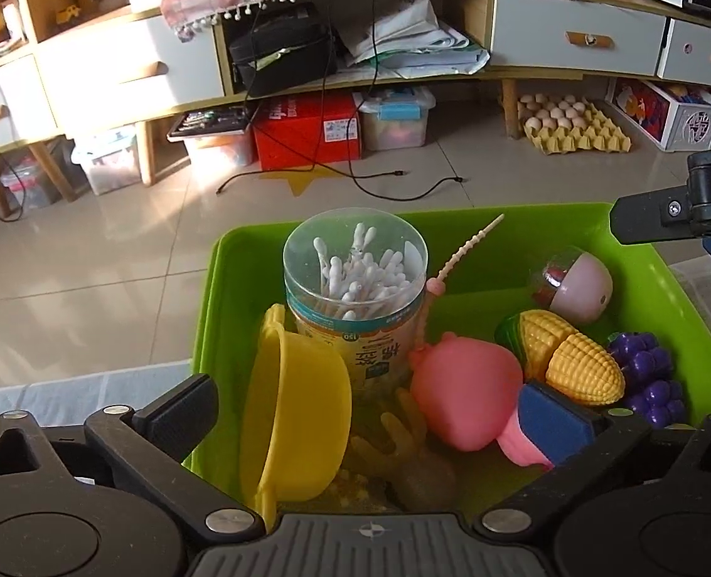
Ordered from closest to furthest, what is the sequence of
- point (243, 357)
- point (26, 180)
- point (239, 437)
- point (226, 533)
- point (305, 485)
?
point (226, 533) → point (305, 485) → point (239, 437) → point (243, 357) → point (26, 180)

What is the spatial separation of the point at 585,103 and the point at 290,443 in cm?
135.2

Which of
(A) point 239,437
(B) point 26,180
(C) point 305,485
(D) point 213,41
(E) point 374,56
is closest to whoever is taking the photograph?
(C) point 305,485

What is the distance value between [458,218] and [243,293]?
0.13m

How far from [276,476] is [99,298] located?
77.9cm

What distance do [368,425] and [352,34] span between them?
35.76 inches

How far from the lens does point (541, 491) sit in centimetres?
6.7

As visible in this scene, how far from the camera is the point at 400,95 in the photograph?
38.62 inches

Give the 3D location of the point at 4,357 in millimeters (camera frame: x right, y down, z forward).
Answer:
(-667, 135, 702)

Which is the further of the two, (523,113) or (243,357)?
(523,113)

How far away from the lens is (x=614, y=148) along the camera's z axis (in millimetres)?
1034

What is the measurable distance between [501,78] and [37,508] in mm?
1060

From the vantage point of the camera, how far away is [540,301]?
0.884ft

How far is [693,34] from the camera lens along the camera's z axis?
2.697ft

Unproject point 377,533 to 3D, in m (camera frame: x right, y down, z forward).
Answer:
(0.003, 0.034, 0.059)

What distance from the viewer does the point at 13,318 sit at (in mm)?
766

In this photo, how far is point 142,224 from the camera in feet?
3.06

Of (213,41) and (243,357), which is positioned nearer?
(243,357)

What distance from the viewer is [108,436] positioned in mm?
83

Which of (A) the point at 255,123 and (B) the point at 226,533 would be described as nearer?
(B) the point at 226,533

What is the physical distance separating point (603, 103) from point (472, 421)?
141.3cm

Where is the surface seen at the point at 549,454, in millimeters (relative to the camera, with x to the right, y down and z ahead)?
(52, 45, 114)

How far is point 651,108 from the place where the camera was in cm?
106.5
